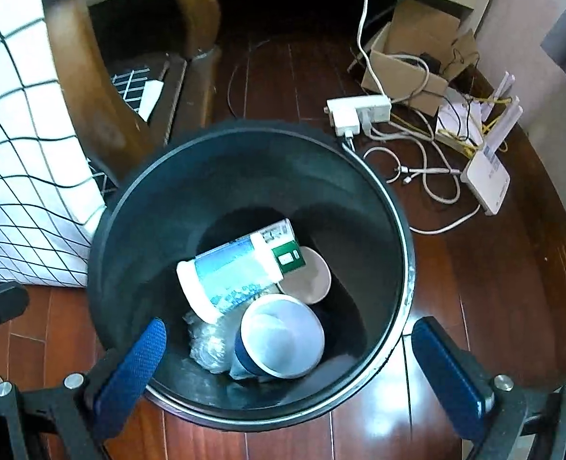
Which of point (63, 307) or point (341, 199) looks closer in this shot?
point (341, 199)

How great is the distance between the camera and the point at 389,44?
67.6 cm

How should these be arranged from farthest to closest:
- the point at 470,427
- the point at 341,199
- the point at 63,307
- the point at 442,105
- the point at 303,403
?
the point at 442,105 > the point at 63,307 > the point at 341,199 > the point at 303,403 > the point at 470,427

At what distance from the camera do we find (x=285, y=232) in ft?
1.056

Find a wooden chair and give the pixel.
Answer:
[75,62]

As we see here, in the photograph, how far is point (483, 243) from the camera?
0.470 m

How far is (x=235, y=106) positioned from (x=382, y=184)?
50.1 cm

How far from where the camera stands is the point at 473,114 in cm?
58.8

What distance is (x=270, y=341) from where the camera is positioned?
0.850 ft

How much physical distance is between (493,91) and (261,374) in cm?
84.4

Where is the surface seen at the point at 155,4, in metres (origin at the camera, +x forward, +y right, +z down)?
(0.478, -0.297, -0.520)

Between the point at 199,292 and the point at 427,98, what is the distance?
63.7cm

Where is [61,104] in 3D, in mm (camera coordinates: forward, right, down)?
(121, -128, -72)

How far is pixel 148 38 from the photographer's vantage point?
57.1 centimetres

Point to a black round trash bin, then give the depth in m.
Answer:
(132,238), 0.232 m

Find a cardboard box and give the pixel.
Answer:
(408, 62)

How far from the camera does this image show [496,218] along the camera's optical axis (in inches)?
19.49

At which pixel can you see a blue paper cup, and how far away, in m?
[279, 341], 0.262 m

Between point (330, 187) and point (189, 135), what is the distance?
13.8cm

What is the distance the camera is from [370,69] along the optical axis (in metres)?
0.548

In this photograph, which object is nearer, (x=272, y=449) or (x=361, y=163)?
(x=361, y=163)

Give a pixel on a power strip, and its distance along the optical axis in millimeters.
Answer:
(358, 111), 539 millimeters

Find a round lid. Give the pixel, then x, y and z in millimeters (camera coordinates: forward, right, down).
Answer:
[309, 279], at (353, 32, 61)
